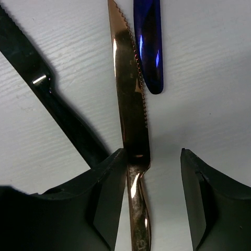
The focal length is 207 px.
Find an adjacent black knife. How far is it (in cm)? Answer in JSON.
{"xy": [50, 99], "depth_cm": 14.0}
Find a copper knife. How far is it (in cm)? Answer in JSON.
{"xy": [128, 94], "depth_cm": 14.2}
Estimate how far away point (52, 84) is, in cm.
14.0
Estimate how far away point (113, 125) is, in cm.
15.0
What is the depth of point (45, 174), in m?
0.158
